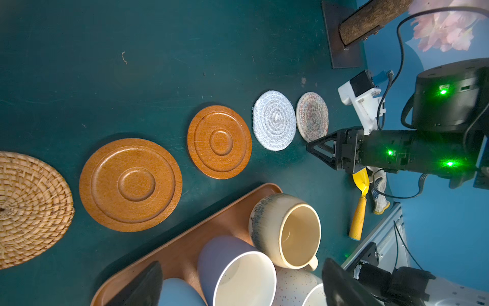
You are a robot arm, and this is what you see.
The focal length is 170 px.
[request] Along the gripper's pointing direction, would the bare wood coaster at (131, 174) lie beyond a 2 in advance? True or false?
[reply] True.
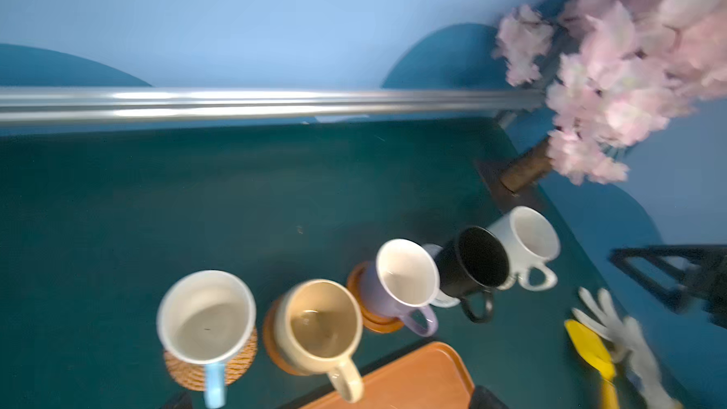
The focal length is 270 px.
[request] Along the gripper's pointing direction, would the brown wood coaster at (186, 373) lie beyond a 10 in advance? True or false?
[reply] False.
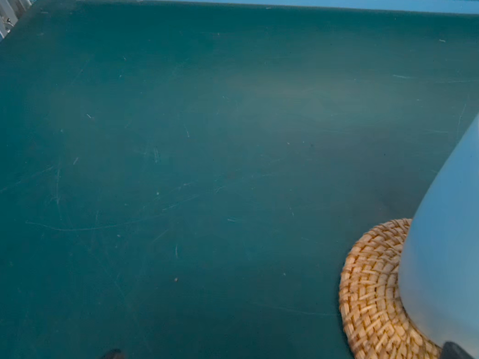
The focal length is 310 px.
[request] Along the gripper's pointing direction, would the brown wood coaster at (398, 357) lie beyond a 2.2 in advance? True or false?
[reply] False.
